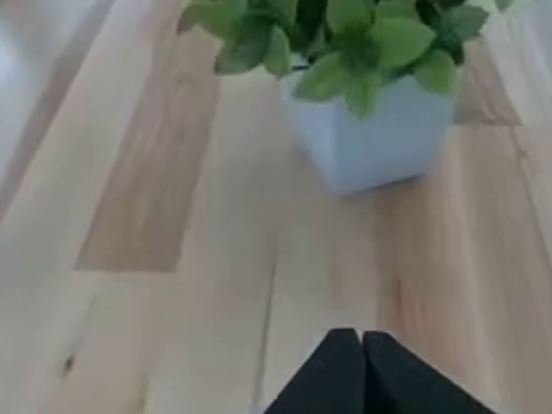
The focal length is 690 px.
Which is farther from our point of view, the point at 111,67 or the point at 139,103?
the point at 111,67

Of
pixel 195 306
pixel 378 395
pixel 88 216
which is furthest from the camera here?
pixel 88 216

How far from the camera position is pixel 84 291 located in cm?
30.1

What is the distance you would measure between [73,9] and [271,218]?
26.2 centimetres

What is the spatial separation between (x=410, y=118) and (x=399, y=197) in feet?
0.15

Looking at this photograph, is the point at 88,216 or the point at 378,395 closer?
the point at 378,395

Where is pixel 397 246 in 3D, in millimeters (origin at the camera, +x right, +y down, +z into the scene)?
(56, 18, 317)

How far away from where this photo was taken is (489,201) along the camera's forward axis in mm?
337

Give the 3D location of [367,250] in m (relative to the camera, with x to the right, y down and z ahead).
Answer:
(0.042, 0.020, 0.315)

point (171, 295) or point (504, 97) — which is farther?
point (504, 97)

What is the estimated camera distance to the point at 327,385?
0.272 feet

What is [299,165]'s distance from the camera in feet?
1.19

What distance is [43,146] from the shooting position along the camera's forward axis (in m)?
0.38

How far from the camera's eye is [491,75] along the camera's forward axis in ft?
1.38

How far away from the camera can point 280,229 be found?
32.6 centimetres

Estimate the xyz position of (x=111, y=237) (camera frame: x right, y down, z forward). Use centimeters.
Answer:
(-7.6, 1.5, 32.6)

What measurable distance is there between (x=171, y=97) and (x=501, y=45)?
0.697ft

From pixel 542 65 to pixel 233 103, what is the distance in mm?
192

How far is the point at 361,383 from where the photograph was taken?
0.274ft

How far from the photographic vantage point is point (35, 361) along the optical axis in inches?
10.83

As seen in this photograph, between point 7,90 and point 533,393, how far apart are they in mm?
338

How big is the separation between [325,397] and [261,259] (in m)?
0.23

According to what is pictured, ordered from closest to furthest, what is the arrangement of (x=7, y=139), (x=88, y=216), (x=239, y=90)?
(x=88, y=216) < (x=7, y=139) < (x=239, y=90)
